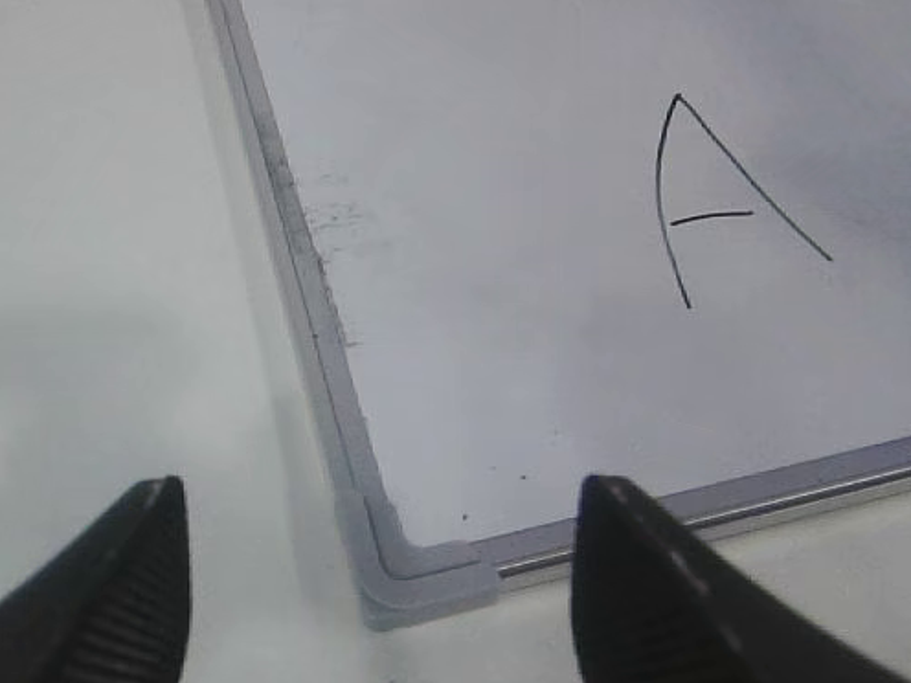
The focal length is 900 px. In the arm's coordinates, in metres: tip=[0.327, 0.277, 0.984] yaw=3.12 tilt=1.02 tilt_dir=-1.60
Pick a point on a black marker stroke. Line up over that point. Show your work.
Black marker stroke: at (680, 100)
Where the gripper would land: below the image
Error right in the image ≈ 0.164 m
Error up in the image ≈ 0.324 m
Image right, in the arm's axes = (cos(yaw), sin(yaw)) = (cos(3.12), sin(3.12)) = (-1.000, 0.022)
Image up, in the arm's axes = (-sin(yaw), cos(yaw)) = (-0.022, -1.000)
Move = error right × image right + error up × image up = 0.164 × (-1.000, 0.022) + 0.324 × (-0.022, -1.000) = (-0.171, -0.320) m
Goal = tip + move = (0.327, 0.277) + (-0.171, -0.320) = (0.156, -0.043) m
Distance to move = √((-0.171)² + (-0.320)²) = 0.363 m
Lined up already (within 0.02 m)? 0.363 ≥ 0.02, so no
